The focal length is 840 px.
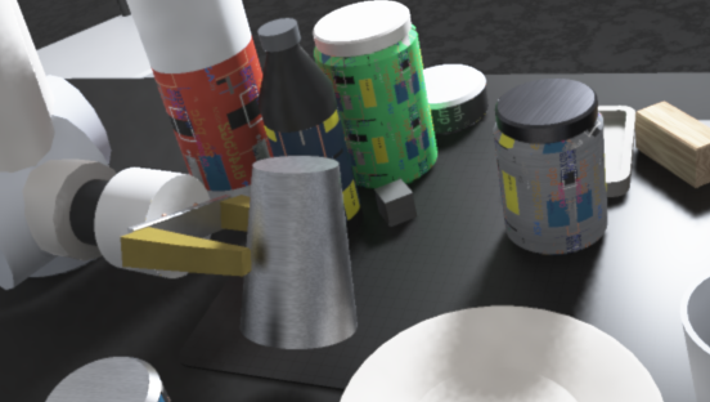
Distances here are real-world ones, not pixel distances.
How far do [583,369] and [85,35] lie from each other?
68.84 inches

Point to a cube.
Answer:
(395, 202)

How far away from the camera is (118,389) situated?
0.425 metres

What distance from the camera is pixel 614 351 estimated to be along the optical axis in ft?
1.705

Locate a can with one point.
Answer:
(455, 97)

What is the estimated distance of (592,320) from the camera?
1.870ft

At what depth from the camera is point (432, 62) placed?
2538mm

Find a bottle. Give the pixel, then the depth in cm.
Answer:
(304, 110), 63.0 cm

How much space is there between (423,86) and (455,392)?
286 millimetres

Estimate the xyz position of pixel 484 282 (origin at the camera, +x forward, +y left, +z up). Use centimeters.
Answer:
(62.1, -9.4, -6.0)

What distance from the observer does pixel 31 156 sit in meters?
0.618

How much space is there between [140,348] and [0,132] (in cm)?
19.4

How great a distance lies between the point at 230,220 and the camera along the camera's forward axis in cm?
61.1

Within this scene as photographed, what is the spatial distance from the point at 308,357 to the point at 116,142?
0.460 metres

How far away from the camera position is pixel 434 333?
56.4 cm

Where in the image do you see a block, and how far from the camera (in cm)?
(682, 143), 65.8 cm

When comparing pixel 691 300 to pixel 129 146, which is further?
pixel 129 146

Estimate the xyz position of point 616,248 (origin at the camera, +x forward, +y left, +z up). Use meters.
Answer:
(0.625, -0.190, -0.034)

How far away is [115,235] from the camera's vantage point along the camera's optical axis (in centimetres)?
56.5
